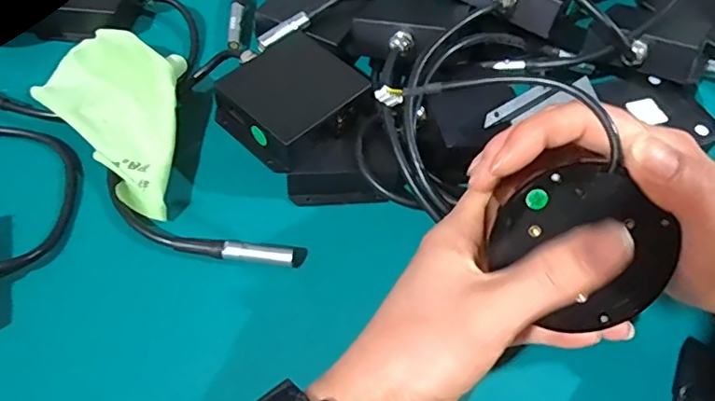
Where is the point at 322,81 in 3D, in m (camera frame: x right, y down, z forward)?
(-0.021, -0.071, 0.328)

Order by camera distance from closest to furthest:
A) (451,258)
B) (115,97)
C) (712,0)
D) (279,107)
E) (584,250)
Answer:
(584,250) < (451,258) < (279,107) < (115,97) < (712,0)

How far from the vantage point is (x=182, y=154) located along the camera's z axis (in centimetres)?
34.7

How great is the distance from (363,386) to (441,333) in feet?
0.122

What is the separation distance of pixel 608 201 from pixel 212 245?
20.3 centimetres

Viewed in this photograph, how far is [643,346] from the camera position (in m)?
0.292

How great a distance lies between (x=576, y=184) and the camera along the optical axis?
0.706ft

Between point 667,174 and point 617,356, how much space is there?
5.28 inches

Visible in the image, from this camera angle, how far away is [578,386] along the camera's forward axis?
0.922 feet

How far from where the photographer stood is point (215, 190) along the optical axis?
1.110 feet

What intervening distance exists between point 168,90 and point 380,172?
143mm

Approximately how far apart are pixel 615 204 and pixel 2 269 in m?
0.301

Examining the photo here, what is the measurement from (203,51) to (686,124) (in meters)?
0.336

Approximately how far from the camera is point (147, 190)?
31.0 centimetres

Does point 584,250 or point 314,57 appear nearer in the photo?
point 584,250

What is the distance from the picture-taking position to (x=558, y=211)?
21.9 cm

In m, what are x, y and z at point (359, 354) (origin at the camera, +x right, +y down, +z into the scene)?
(0.001, 0.063, 0.221)

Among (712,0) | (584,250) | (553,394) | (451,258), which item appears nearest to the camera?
(584,250)

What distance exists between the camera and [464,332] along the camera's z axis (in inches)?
8.18

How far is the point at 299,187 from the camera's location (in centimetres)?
33.6

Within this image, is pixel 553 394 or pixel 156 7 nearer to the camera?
pixel 553 394

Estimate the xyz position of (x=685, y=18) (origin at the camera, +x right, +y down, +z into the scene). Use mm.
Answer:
(243, -135, 405)
